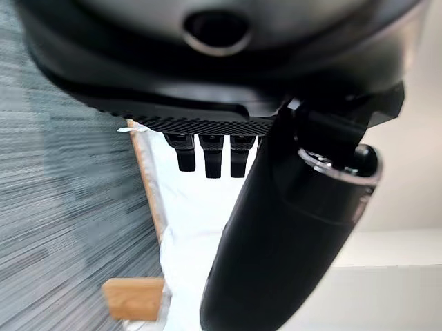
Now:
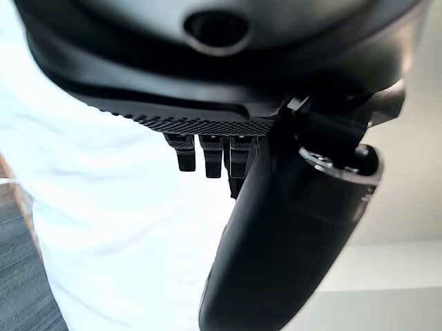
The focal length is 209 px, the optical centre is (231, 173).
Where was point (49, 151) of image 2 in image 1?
hidden
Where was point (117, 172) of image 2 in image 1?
hidden
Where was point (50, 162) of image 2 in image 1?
hidden
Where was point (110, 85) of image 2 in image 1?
on the gripper
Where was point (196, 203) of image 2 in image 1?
hidden
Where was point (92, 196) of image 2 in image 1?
hidden
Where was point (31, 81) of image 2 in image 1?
hidden
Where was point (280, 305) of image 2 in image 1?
on the gripper
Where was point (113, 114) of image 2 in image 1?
on the gripper
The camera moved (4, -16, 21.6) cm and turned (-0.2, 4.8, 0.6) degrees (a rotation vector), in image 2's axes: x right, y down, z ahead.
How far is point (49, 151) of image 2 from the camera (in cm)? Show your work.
Same point in image 1: hidden, so can't triangulate
Depth ≈ 27.6 cm
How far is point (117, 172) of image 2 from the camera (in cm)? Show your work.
Same point in image 1: hidden, so can't triangulate
Depth ≈ 29.0 cm
